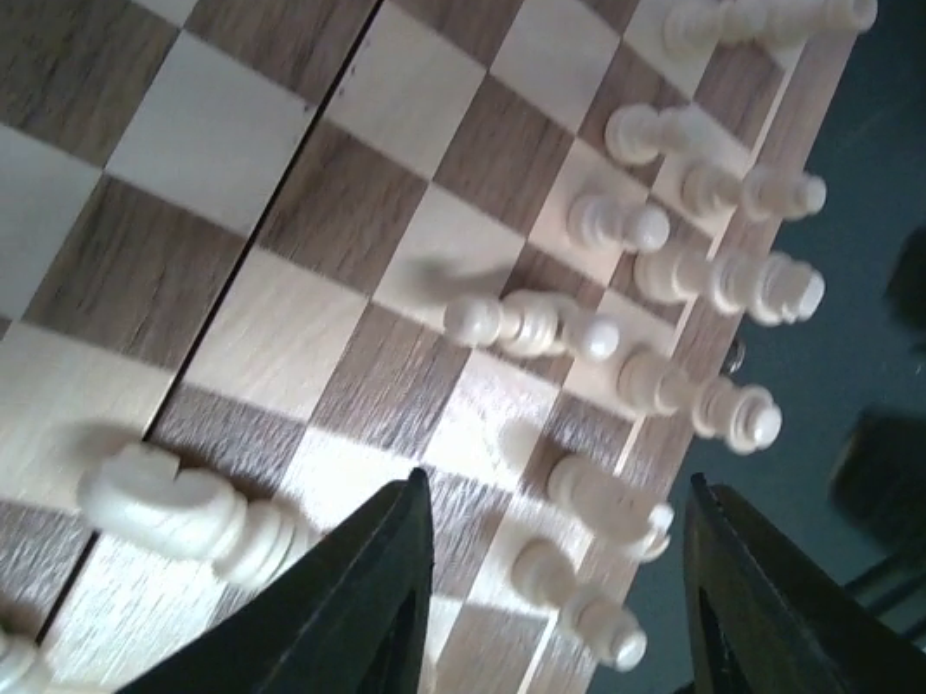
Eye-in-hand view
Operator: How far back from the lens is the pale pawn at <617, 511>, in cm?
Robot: Around 17cm.
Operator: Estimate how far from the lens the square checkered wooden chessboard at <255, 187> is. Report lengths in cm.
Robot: Around 14cm.
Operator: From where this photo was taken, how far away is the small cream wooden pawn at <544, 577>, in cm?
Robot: Around 18cm.
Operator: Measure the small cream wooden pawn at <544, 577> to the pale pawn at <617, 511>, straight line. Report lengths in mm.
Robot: Around 30mm.
